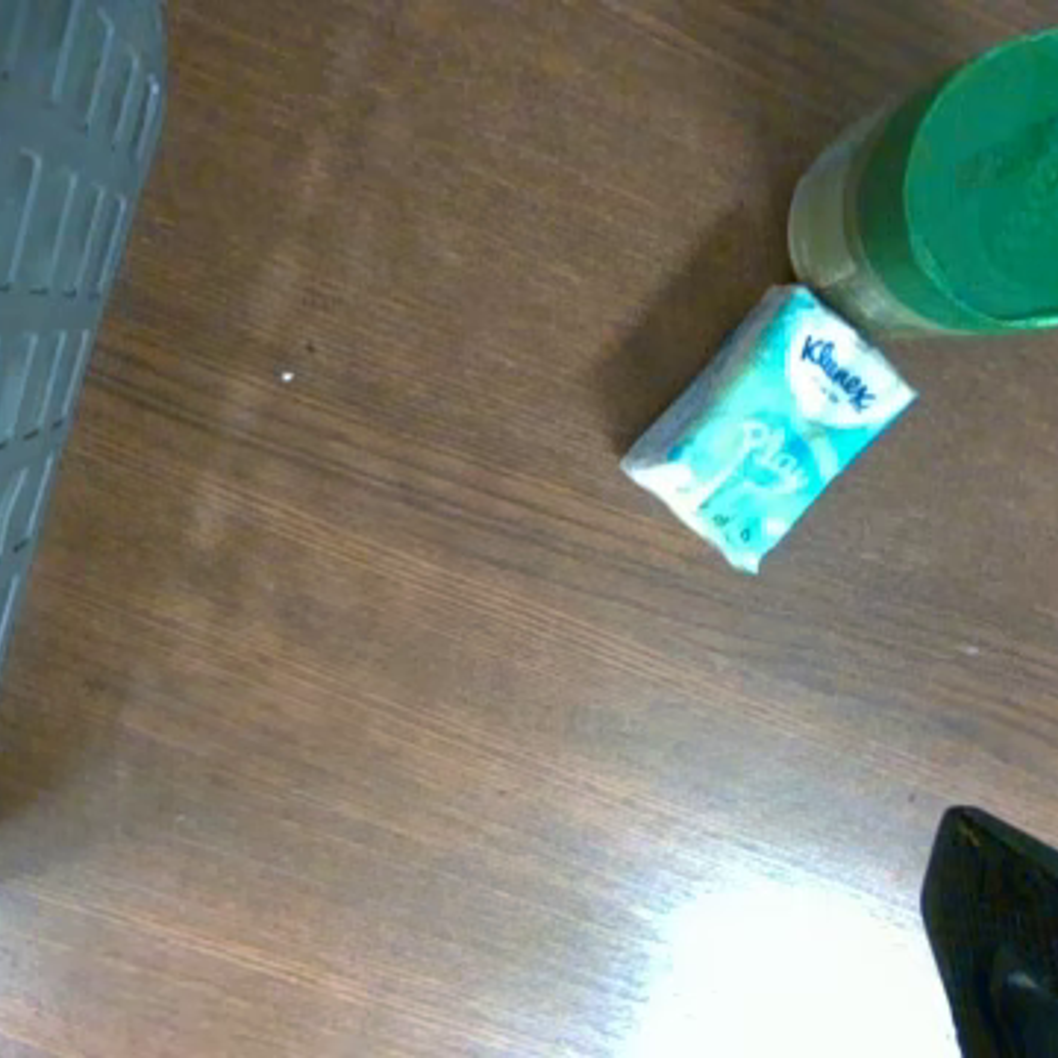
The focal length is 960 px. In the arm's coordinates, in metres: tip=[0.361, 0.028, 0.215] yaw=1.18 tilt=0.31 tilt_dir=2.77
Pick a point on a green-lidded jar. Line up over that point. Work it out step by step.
Green-lidded jar: at (985, 210)
Spot straight below the gripper: (464, 531)
Gap right in the image ≈ 0.118 m
Gap up in the image ≈ 0.089 m
Image right, in the arm's axes = (cos(yaw), sin(yaw)) = (cos(1.18), sin(1.18)) = (0.381, 0.925)
Image up, in the arm's axes = (-sin(yaw), cos(yaw)) = (-0.925, 0.381)
Move = gap right * image right + gap up * image up = 0.118 * (0.381, 0.925) + 0.089 * (-0.925, 0.381) = (-0.037, 0.143) m
New position = tip + move = (0.361, 0.028) + (-0.037, 0.143) = (0.324, 0.171) m
Distance to move = sqrt((-0.037)^2 + 0.143^2) = 0.148 m
Already lined up (within 0.02 m)? 0.148 >= 0.02, so no
